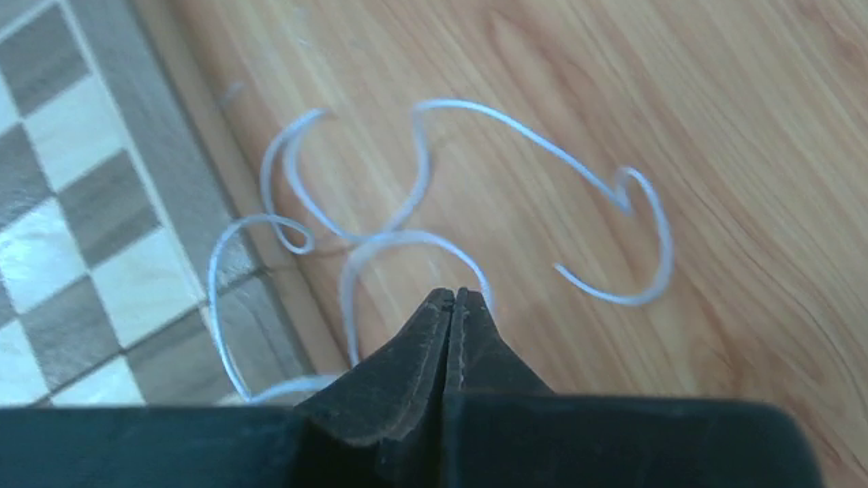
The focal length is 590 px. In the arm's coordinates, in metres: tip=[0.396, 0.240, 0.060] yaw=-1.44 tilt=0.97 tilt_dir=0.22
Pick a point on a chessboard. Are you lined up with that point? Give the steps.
Chessboard: pixel (79, 177)
Spot straight below the gripper: (473, 301)
Offset right in the picture ~ -0.129 m
Offset up in the picture ~ 0.041 m
Picture right, in the arm's axes = (cos(yaw), sin(yaw)) = (cos(-1.44), sin(-1.44)) = (0.130, -0.991)
Picture up, in the arm's axes = (-sin(yaw), cos(yaw)) = (0.991, 0.130)
Move = offset right * picture right + offset up * picture up = -0.129 * (0.130, -0.991) + 0.041 * (0.991, 0.130) = (0.024, 0.133) m
New position = tip + move = (0.396, 0.240) + (0.024, 0.133) = (0.420, 0.373) m
Length of the move = sqrt(0.024**2 + 0.133**2) = 0.135 m
Lined up (within 0.02 m)? 0.135 >= 0.02, so no
